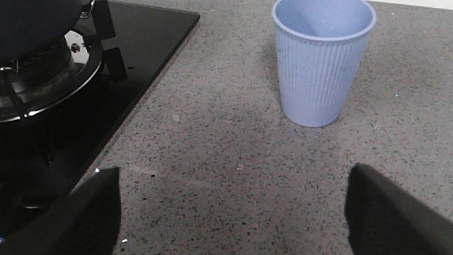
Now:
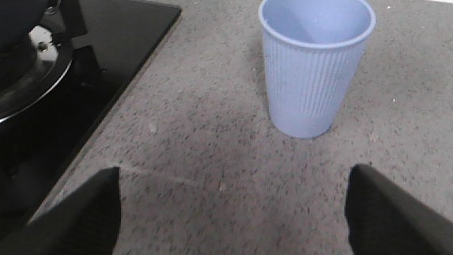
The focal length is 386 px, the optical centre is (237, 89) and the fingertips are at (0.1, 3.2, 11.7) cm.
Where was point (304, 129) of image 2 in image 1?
[314, 118]
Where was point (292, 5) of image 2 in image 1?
[302, 7]
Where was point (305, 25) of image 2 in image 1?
[313, 24]
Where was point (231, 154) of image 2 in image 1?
[247, 140]
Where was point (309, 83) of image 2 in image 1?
[317, 74]
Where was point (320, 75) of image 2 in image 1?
[327, 66]
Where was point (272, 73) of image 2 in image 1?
[284, 65]
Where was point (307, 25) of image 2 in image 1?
[315, 24]
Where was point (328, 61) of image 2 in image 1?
[334, 53]
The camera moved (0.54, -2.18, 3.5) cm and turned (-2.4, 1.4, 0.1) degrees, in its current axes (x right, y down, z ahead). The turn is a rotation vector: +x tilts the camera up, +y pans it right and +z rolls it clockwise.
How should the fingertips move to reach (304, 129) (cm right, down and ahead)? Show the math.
Match in image 1: (314, 118)
Lens distortion: small
Without the rotation = (314, 118) rotated by (2.4, -1.4, -0.1) degrees = (304, 102)
Parallax in y = 102 - 129 = -27 px
Pixels from centre = 102 - 89 = 13 px
Depth = (focal length × move down - pixels from centre × move ahead) / parallax = (386 × (-2.18) - 13 × 3.5) / (-27) = (-841.48 - 45.5) / (-27) = -886.98 / (-27) = 32.9 cm
Right of the camera = (x - centre x) × depth / focal length = (304 - 237) × 32.9 / 386 = 5.7 cm
Down from the camera = (y - centre y) × depth / focal length = (129 - 89) × 32.9 / 386 = 3.4 cm
From the fingertips = (right, down, depth) - fingertips = (5.7, 3.4, 32.9) - (0.1, 3.2, 11.7) = (5.6, 0.2, 21.2) cm
Between the fingers? no
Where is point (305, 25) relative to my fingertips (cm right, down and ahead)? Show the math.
Match in image 1: (313, 24)
Lens distortion: small
Without the rotation = (313, 24) rotated by (2.4, -1.4, -0.1) degrees = (304, 7)
Parallax in y = 7 - 25 = -18 px
Pixels from centre = 7 - 89 = -82 px
Depth = (focal length × move down - pixels from centre × move ahead) / parallax = (386 × (-2.18) - (-82) × 3.5) / (-18) = (-841.48 - (-287)) / (-18) = -554.48 / (-18) = 30.8 cm
Right of the camera = (x - centre x) × depth / focal length = (305 - 237) × 30.8 / 386 = 5.4 cm
Down from the camera = (y - centre y) × depth / focal length = (25 - 89) × 30.8 / 386 = -5.1 cm
From the fingertips = (right, down, depth) - fingertips = (5.4, -5.1, 30.8) - (0.1, 3.2, 11.7) = (5.3, -8.3, 19.1) cm
Between the fingers? no
